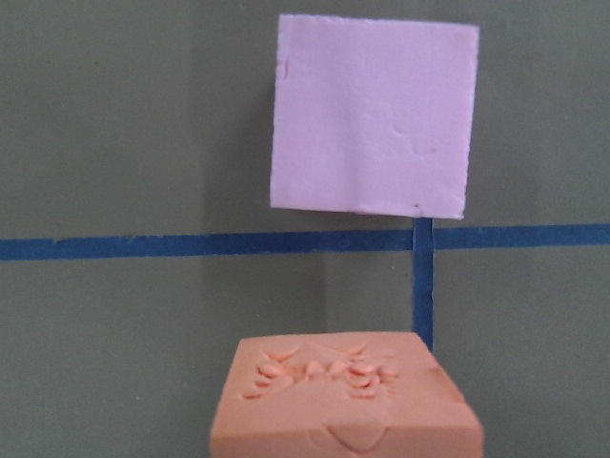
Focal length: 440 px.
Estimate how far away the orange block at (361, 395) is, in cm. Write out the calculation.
True size ~ 6.0 cm
Edges: (222, 395), (461, 395)
Apparent size = 461 - 222 = 239 px
Distance = focal length * true size / apparent size = 440 * 6.0 / 239 = 11.0 cm
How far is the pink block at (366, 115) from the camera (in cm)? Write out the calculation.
True size ~ 6.1 cm
Edges: (274, 109), (471, 123)
Apparent size = sqrt((471 - 274)**2 + (123 - 109)**2) = 197 px
Distance = focal length * true size / apparent size = 440 * 6.1 / 197 = 13.6 cm
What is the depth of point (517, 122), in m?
0.196
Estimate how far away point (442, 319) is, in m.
0.205
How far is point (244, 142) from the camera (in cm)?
19.6
